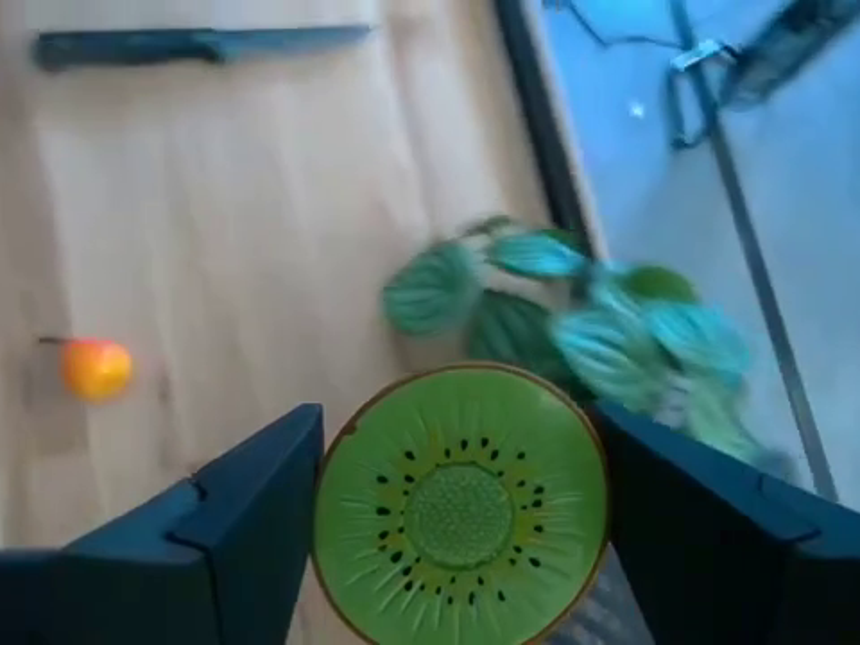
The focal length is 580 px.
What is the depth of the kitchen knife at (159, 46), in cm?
35.4
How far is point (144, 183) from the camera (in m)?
0.335
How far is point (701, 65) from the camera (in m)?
1.766
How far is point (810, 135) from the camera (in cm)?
190.6
